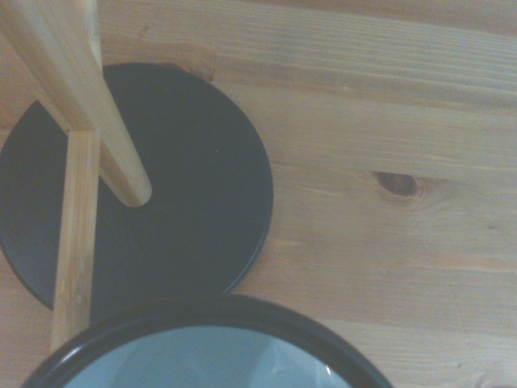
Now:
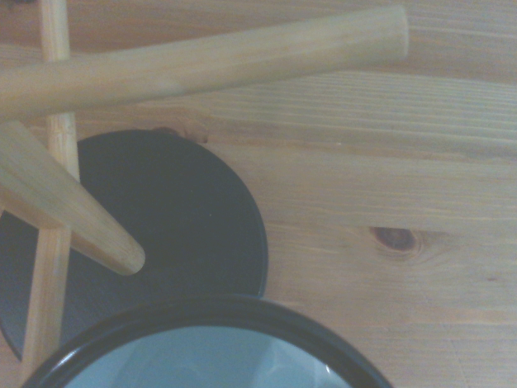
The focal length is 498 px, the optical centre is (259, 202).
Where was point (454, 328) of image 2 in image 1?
[453, 273]
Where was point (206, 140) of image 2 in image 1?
[211, 78]
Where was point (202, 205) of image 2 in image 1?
[206, 141]
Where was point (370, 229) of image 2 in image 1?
[373, 173]
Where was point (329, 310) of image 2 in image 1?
[330, 251]
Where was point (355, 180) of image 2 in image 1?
[360, 125]
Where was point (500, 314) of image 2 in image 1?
[498, 262]
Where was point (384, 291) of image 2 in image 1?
[385, 234]
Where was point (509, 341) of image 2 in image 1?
[506, 287]
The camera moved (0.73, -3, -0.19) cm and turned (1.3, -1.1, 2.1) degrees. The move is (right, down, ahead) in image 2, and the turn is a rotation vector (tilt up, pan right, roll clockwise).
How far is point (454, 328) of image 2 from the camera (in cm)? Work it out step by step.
Same point in image 1: (453, 273)
Lens distortion: small
Without the rotation = (453, 273) rotated by (-1.3, 1.1, -2.1) degrees = (467, 278)
Disparity in y = 278 - 328 = -50 px
Pixels from centre = 278 - 202 = 76 px
Depth = (focal length · move down - pixels from centre · move ahead) / disparity = (498 · (-3) - 76 · (-0.19)) / (-50) = (-1494 - (-14.44)) / (-50) = -1479.56 / (-50) = 29.6 cm
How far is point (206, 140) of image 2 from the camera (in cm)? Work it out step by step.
Same point in image 1: (211, 78)
Lens distortion: small
Without the rotation = (211, 78) rotated by (-1.3, 1.1, -2.1) degrees = (217, 92)
Disparity in y = 92 - 140 = -48 px
Pixels from centre = 92 - 202 = -110 px
Depth = (focal length · move down - pixels from centre · move ahead) / disparity = (498 · (-3) - (-110) · (-0.19)) / (-48) = (-1494 - 20.9) / (-48) = -1514.9 / (-48) = 31.6 cm
